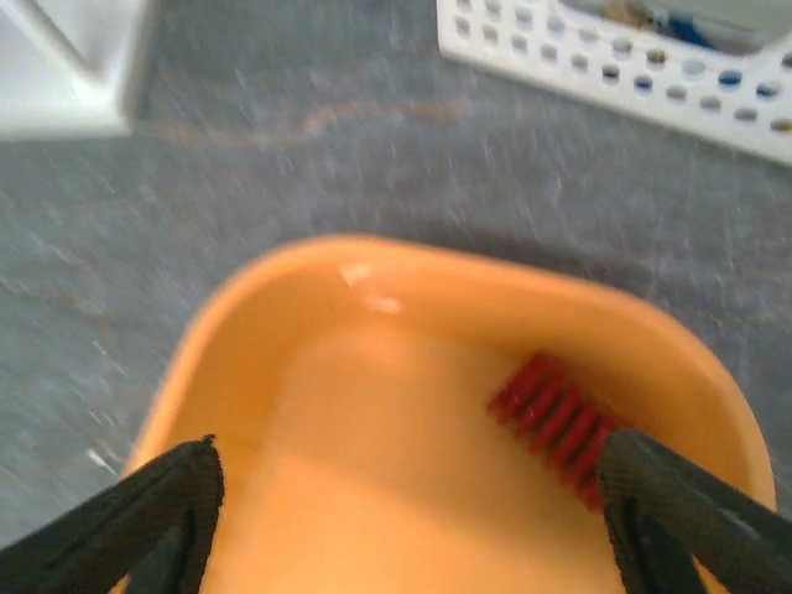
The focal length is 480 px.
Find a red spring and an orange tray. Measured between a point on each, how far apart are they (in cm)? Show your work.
Red spring: pixel (548, 407), depth ≈ 16.7 cm
Orange tray: pixel (342, 368), depth ≈ 19.7 cm
Gap in the image plane ≈ 7.5 cm
Depth gap = 19.7 - 16.7 = 3.0 cm
Straight-line distance = √(gap in the image plane² + depth gap²) = √(7.5² + 3.0²) = 8.1 cm
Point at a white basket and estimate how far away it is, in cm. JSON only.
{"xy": [666, 81], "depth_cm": 20.2}
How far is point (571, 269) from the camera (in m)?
0.208
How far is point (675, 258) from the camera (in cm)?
20.6
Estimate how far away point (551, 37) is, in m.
0.209
